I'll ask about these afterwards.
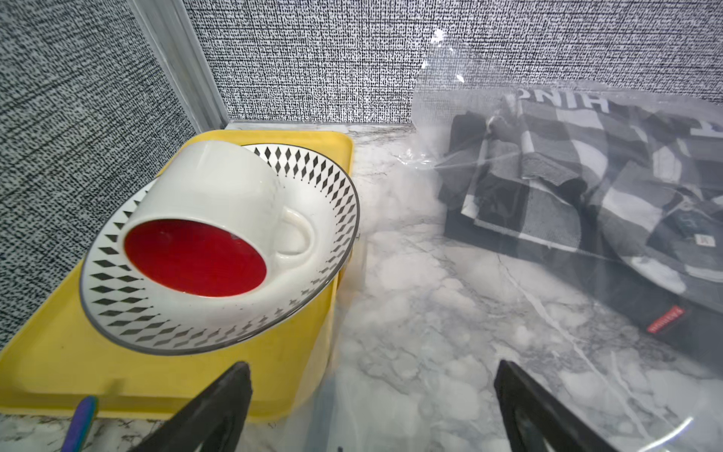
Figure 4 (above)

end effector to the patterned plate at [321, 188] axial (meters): 0.182
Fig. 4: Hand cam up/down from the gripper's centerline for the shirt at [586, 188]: up
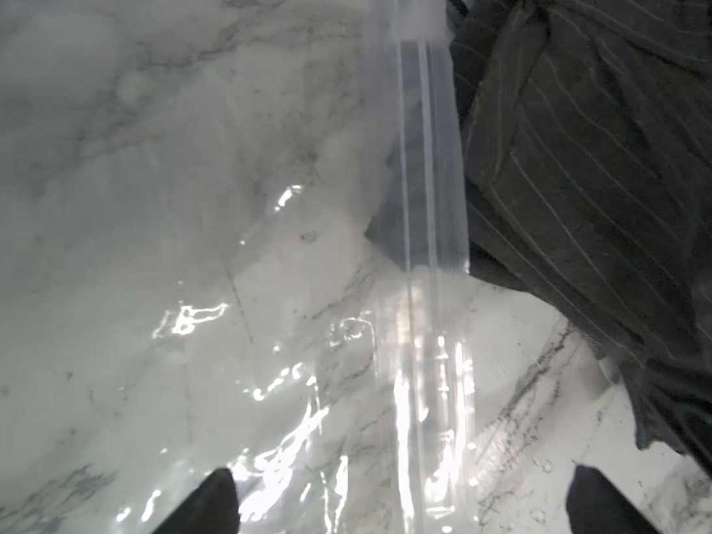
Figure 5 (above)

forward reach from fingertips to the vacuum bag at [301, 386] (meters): 0.071
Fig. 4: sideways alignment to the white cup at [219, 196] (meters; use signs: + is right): -0.092
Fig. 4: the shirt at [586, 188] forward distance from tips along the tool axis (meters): 0.128
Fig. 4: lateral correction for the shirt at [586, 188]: right
